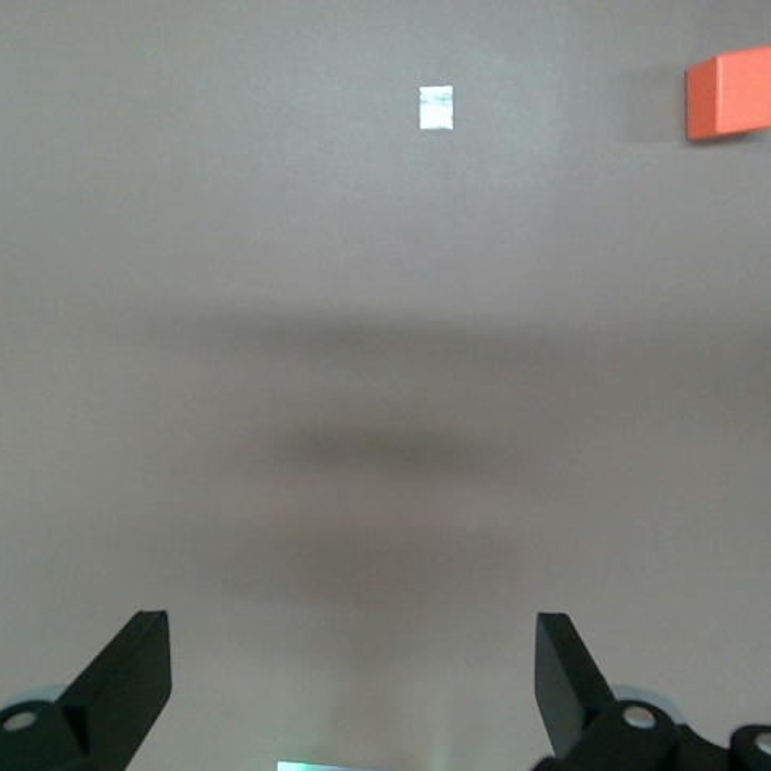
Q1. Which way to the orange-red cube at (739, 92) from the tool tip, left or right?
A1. right

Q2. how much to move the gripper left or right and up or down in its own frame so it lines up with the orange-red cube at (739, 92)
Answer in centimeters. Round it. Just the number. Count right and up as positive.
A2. (24, 24)

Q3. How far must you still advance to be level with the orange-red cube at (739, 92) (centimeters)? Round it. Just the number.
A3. 27

